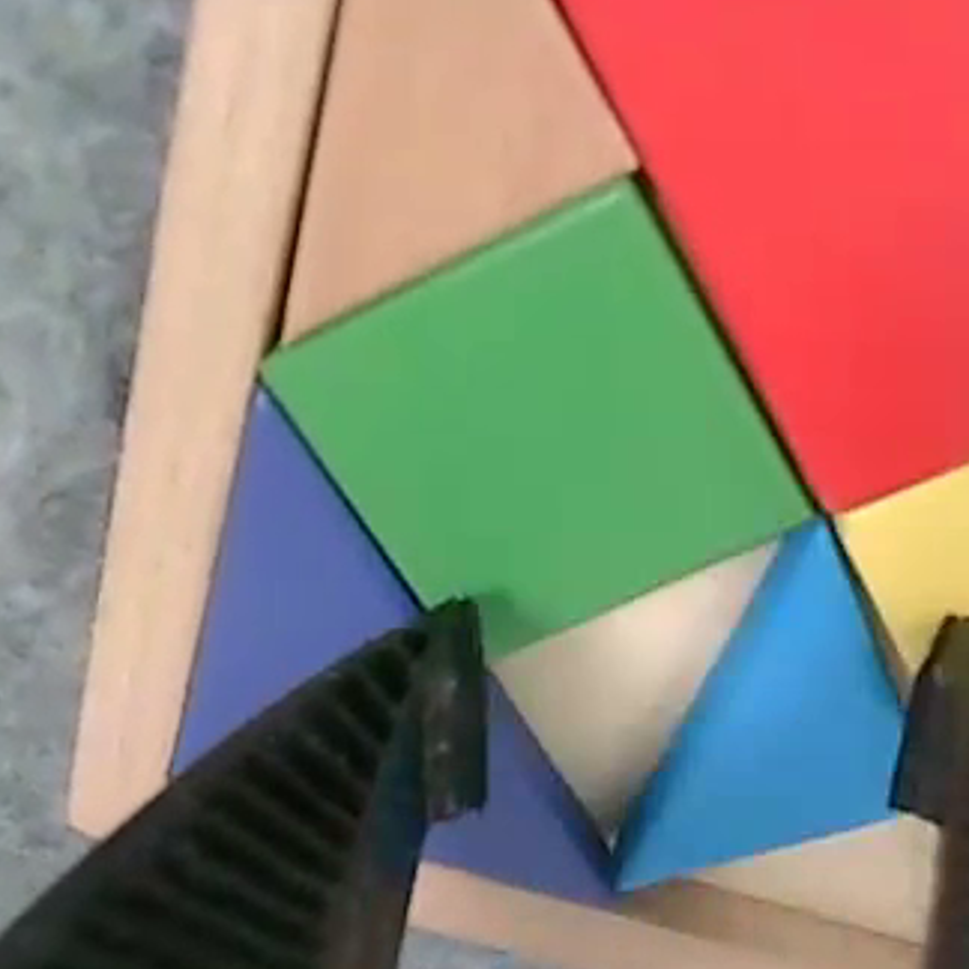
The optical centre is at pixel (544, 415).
Give the green square's coordinates in the camera frame, in centimeters, with axes x forward, y left, z up. 12.4, 0.1, 0.0
